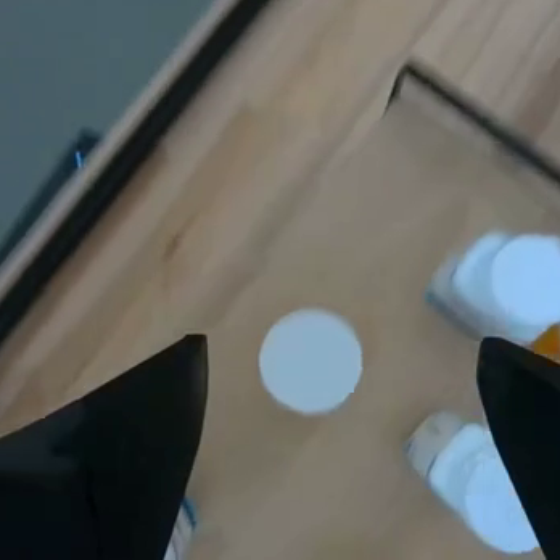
Prompt: If a box is put right beside the white bottle at <451, 448> on its right-hand side in the picture, is it horizontally closer to the round white cap at <311, 353> than the white bottle at <451, 448> is?
Response: no

Prompt: If the round white cap at <311, 353> and the white bottle at <451, 448> swapped places, which one would move leftward in the picture, the white bottle at <451, 448> or the round white cap at <311, 353>?
Response: the white bottle

Prompt: If each object's y is its pixel distance from the top edge of the image, which is farther from zero, the white bottle at <451, 448> or the round white cap at <311, 353>?
Response: the white bottle

